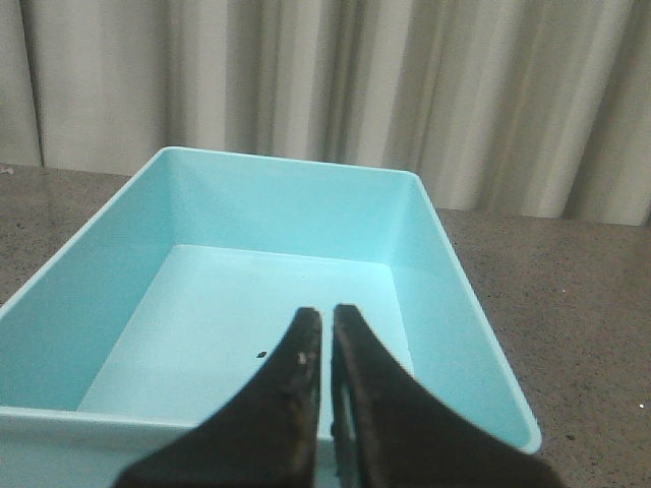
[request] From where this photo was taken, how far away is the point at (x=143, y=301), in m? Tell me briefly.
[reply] About 0.405 m from the camera.
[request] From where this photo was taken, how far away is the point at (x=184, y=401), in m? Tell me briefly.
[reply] About 0.319 m from the camera.
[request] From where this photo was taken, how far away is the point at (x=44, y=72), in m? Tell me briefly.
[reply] About 0.592 m from the camera.
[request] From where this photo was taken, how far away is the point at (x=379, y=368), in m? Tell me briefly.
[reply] About 0.085 m from the camera.
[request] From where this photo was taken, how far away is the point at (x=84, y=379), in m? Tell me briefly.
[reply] About 0.312 m from the camera.
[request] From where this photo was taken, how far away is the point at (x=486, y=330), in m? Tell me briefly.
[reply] About 0.254 m from the camera.
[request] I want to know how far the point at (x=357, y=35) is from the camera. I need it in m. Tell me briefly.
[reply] That's 0.624 m.
